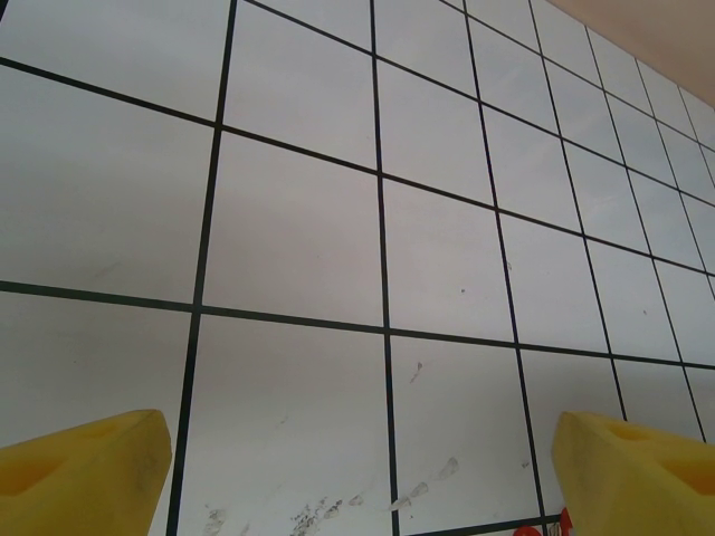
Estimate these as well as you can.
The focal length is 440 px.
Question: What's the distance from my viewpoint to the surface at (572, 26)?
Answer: Around 19.7 in.

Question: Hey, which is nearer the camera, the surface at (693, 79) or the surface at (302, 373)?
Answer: the surface at (302, 373)

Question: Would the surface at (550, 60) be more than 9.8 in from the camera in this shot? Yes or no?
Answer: yes

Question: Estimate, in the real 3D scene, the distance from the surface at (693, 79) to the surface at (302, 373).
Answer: Just about 29.6 in.

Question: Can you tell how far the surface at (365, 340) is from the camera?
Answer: Roughly 9.2 in from the viewpoint.

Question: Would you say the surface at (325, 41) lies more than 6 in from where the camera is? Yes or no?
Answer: yes

